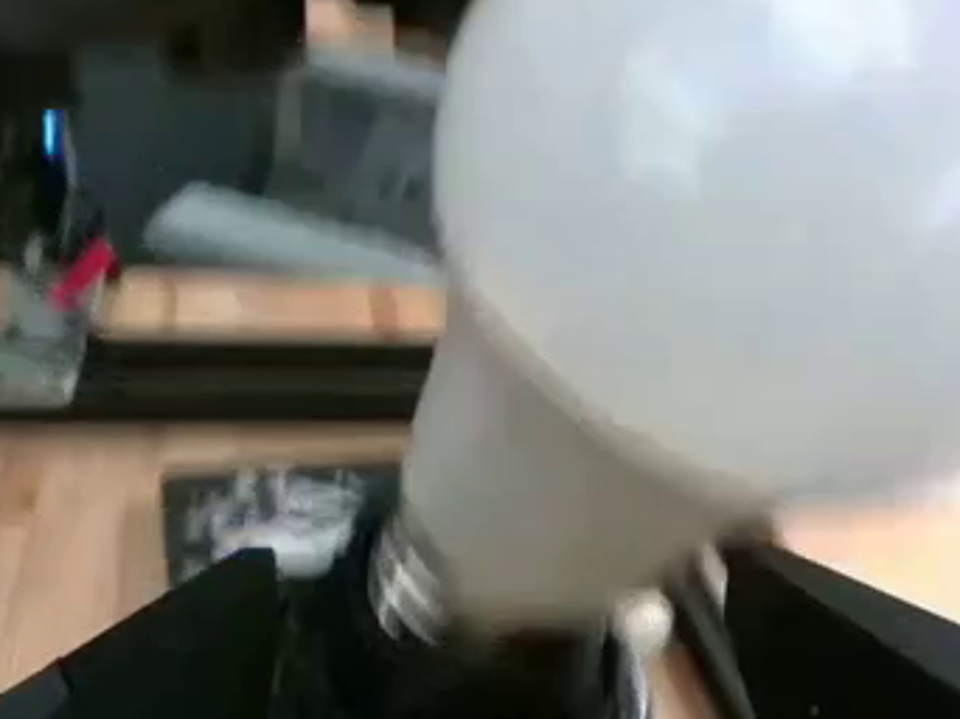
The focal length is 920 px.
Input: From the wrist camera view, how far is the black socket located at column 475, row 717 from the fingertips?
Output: ~1.7cm
